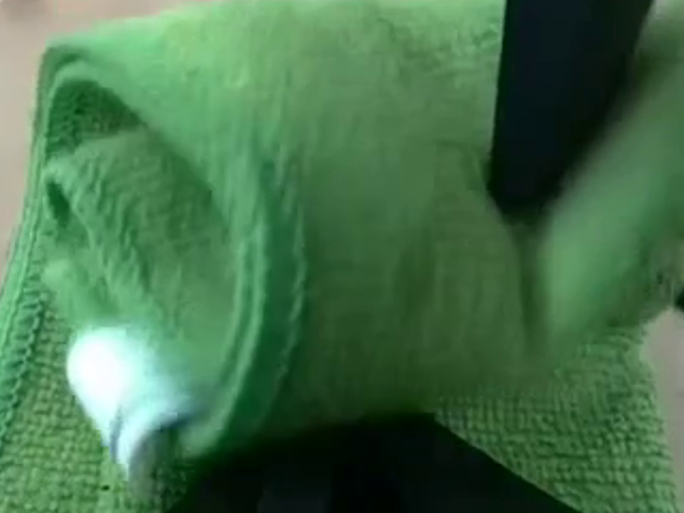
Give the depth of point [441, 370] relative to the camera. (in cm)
7.8 centimeters

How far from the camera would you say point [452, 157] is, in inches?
3.1 inches

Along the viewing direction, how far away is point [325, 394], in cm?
7.4 centimeters

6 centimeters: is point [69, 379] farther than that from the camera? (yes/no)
yes

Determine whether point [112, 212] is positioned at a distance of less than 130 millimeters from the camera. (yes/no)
yes

